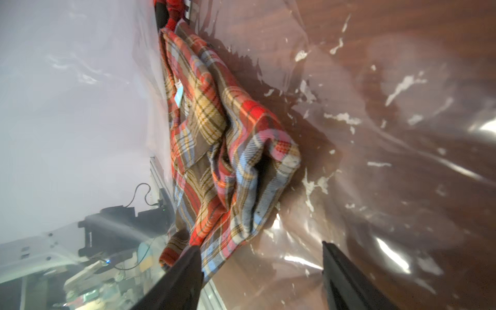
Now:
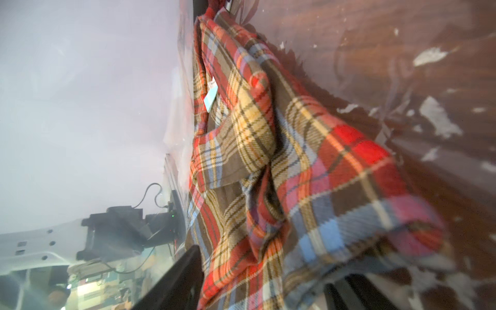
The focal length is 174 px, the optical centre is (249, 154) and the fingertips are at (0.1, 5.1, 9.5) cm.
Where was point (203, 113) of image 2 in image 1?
[176, 109]
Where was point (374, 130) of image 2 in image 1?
[282, 104]
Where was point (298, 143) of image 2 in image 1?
[234, 118]
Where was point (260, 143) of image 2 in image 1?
[212, 122]
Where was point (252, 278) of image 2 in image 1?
[224, 223]
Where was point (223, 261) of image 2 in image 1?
[203, 217]
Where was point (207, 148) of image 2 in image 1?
[181, 136]
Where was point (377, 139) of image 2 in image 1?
[284, 109]
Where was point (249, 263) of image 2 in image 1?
[220, 212]
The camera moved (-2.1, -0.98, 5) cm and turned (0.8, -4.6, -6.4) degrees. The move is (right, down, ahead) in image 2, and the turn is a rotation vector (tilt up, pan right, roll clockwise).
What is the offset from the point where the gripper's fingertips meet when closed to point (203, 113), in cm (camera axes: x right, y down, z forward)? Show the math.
Match in image 1: (176, 109)
Lens distortion: small
Corrected for the turn = (176, 109) rotated by (-0.8, 4.6, 6.4) degrees = (197, 106)
Parallax in y = 106 − 113 = -7 px, too small to triangulate
Depth ≈ 22.5 cm
Right of the camera ≈ -5.9 cm
Down from the camera ≈ -4.9 cm
From the fingertips = (right, down, depth) − fingertips = (-5.9, -4.9, 22.5) − (0.1, 5.1, 9.5) = (-6.0, -10.0, 13.0) cm
Between the fingers? no
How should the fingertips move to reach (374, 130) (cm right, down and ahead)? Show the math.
Match in image 1: (282, 104)
Lens distortion: small
Corrected for the turn = (282, 104) rotated by (-0.8, 4.6, 6.4) degrees = (302, 110)
Parallax in x = 302 − 374 = -72 px
Pixels from centre = 302 − 249 = 53 px
Depth = (focal length × move right − pixels from centre × move ahead) / parallax = (174 × (-2.1) − 53 × 5) / (-72) = (-365.4 − 265) / (-72) = -630.4 / (-72) = 8.8 cm
Right of the camera = (x − centre x) × depth / focal length = (374 − 249) × 8.8 / 174 = 6.3 cm
Down from the camera = (y − centre y) × depth / focal length = (130 − 154) × 8.8 / 174 = -1.2 cm
From the fingertips = (right, down, depth) − fingertips = (6.3, -1.2, 8.8) − (0.1, 5.1, 9.5) = (6.2, -6.3, -0.7) cm
Between the fingers? no
